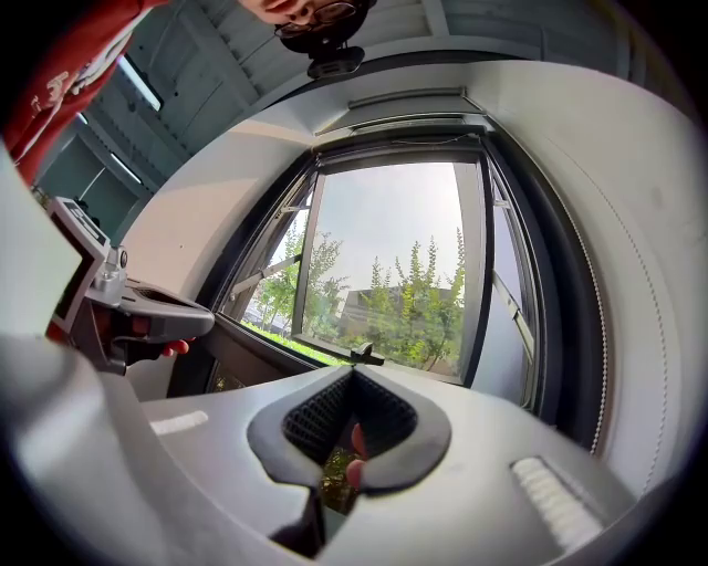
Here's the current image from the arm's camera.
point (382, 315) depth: 0.576m
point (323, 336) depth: 0.664m
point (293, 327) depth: 0.693m
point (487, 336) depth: 0.388m
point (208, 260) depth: 0.370m
